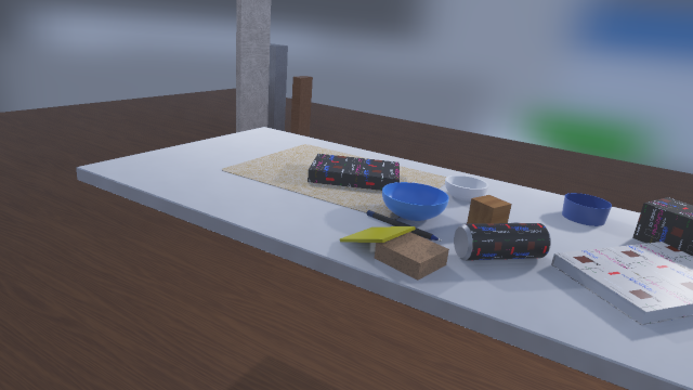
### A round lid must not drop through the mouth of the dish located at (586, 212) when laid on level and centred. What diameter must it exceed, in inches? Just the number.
3.1

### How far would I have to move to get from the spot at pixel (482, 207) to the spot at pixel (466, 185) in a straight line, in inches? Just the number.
7.6

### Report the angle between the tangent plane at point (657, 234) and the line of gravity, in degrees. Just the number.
0

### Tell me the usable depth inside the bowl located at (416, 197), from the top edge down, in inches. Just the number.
1.3

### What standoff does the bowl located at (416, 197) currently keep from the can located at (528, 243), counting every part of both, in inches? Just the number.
3.2

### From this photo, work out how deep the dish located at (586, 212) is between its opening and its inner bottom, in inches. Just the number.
1.2

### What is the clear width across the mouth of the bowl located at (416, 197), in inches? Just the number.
4.4

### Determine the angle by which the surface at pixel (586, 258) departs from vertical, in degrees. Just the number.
90

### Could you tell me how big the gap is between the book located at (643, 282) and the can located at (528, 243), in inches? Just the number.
0.3

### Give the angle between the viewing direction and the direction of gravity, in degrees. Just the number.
70

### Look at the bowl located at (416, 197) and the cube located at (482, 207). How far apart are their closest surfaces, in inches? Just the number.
1.5

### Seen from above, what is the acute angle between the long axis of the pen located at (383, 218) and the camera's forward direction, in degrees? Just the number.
52

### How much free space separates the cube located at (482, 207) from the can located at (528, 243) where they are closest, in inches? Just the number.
2.0

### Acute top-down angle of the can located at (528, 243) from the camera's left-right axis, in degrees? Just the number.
12

